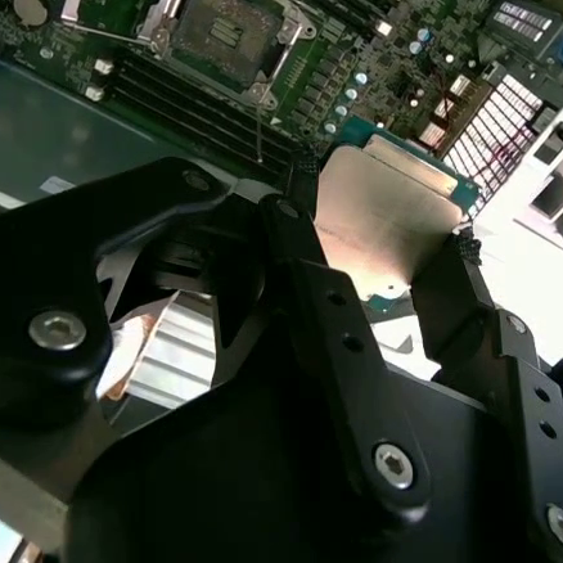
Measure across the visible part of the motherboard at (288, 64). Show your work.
Actual size ≈ 31.1 cm
Endpoints: (23, 64), (481, 64)
Size in the image = 481 − 23 = 458 px
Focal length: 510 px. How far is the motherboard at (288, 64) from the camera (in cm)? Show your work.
Depth = focal length × actual size ÷ size in the image = 510 × 31.1 ÷ 458 = 34.6 cm
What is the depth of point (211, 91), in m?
0.356
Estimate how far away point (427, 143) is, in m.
0.350
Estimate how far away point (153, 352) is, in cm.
51.7
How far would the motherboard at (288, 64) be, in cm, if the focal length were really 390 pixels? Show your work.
Depth = focal length × actual size ÷ size in the image = 390 × 31.1 ÷ 458 = 26.5 cm
